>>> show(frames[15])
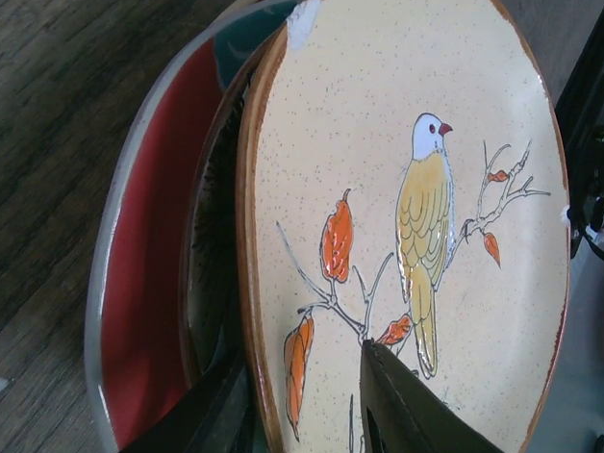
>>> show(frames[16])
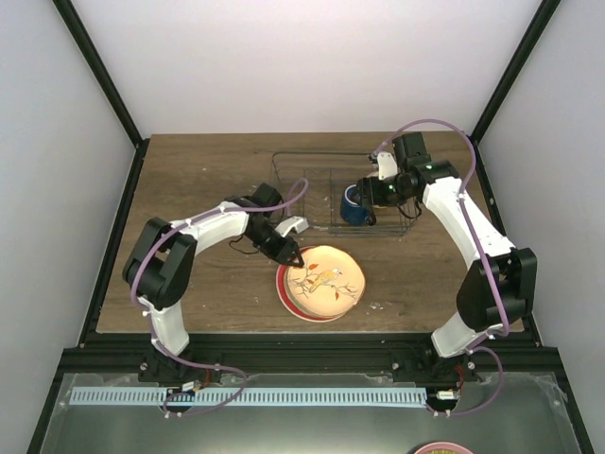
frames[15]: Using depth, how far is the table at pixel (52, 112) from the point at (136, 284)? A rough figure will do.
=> 6 centimetres
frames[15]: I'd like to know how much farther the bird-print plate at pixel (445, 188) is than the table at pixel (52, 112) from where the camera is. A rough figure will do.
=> 5 centimetres
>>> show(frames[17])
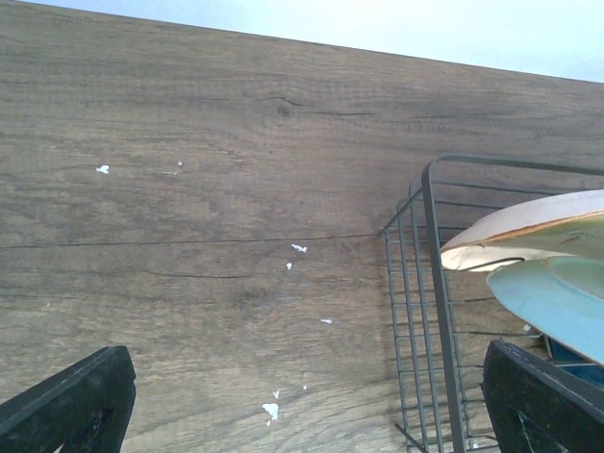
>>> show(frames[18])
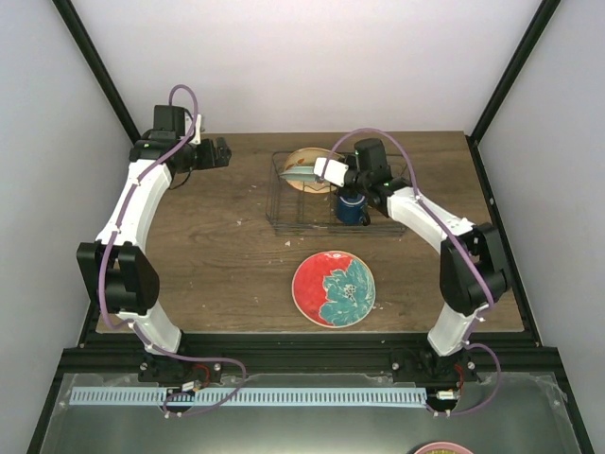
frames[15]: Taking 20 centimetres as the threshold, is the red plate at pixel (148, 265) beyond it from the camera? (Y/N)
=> N
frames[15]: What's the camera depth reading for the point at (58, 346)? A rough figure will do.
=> 11 centimetres
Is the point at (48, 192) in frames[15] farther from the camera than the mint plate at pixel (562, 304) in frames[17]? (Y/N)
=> N
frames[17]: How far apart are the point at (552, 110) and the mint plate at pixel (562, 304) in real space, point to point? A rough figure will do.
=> 37 centimetres
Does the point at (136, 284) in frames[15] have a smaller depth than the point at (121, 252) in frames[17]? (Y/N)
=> Y
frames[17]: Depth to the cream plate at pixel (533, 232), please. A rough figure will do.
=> 26 centimetres
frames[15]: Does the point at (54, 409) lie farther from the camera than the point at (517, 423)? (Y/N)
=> N
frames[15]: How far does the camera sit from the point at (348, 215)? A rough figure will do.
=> 12 centimetres
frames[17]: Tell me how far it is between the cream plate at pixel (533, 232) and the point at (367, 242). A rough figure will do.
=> 15 centimetres
